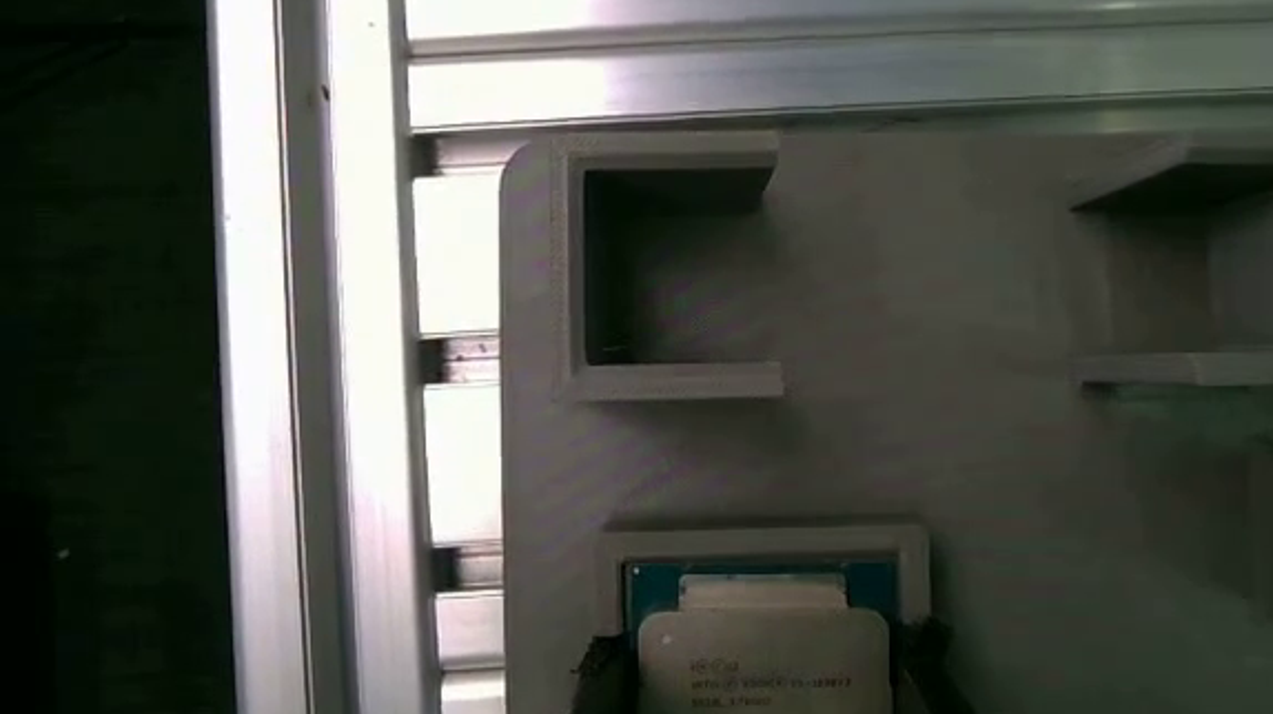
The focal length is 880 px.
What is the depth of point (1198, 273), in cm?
16.7
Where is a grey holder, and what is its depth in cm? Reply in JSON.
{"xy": [1245, 260], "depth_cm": 15.6}
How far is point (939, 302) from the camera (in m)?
0.167
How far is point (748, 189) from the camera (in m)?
0.145
